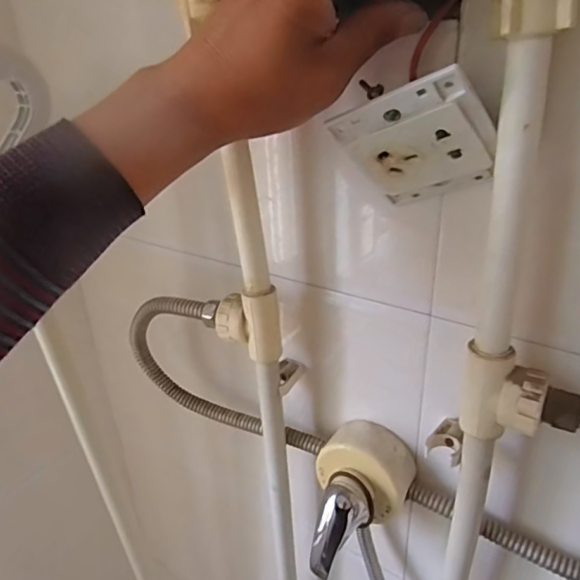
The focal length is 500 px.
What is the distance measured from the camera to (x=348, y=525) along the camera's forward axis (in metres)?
0.40

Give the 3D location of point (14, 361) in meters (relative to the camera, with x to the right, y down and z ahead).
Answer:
(-0.313, 0.082, 0.569)

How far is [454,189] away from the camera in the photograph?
0.32 meters

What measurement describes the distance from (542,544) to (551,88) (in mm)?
324

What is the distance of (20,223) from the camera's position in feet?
0.78

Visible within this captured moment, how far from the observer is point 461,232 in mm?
325

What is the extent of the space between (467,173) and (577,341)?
0.13 metres

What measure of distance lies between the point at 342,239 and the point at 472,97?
0.494 feet

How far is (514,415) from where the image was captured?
300 millimetres

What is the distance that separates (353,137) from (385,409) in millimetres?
236

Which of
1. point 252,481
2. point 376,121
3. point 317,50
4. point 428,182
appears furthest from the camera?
point 252,481

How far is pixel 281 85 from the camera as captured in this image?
0.25 metres

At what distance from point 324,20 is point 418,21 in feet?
0.20

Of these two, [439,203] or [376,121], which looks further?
[439,203]

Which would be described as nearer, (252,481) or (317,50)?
(317,50)

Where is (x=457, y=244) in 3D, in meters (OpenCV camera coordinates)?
(0.110, -0.030, 0.330)

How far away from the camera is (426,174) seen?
29.9cm

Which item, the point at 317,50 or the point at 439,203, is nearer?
the point at 317,50

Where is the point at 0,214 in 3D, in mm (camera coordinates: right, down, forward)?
(-131, -34, 227)

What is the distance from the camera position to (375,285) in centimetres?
38.3

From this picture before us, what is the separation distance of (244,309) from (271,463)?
0.17 metres

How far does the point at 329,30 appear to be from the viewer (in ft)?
0.81

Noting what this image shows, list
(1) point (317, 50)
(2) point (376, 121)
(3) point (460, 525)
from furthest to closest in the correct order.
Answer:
(3) point (460, 525) > (2) point (376, 121) > (1) point (317, 50)
